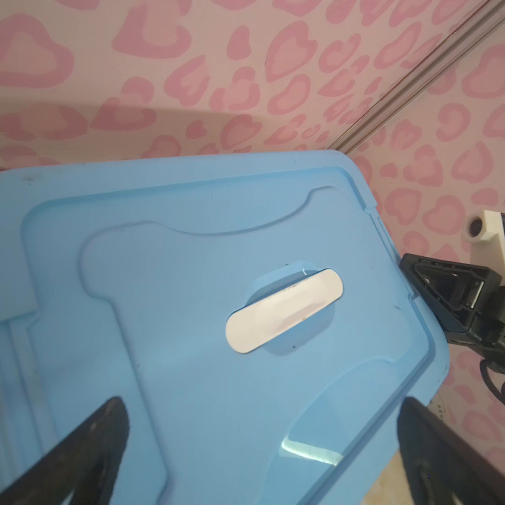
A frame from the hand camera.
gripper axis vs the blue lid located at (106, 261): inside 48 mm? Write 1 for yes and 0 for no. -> 0
